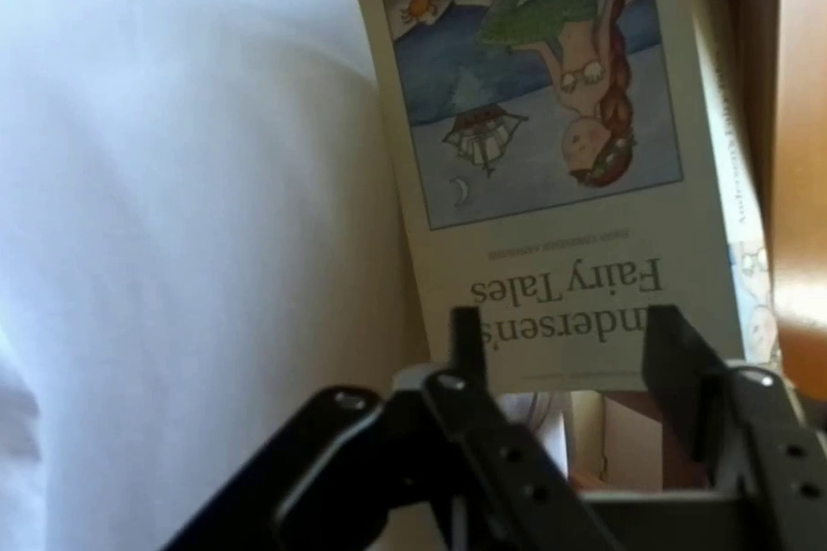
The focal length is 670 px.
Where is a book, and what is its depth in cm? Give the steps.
Location: (551, 37)
Edges: (396, 177), (739, 122)
Span in the image = sqrt((739 - 396)^2 + (177 - 122)^2) = 347 px
Physical span: about 13.2 cm
Depth = focal length * physical span / span in the image = 670 * 13.2 / 347 = 25.5 cm
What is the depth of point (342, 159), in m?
0.269
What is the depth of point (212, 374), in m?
0.252
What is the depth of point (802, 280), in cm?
25.3
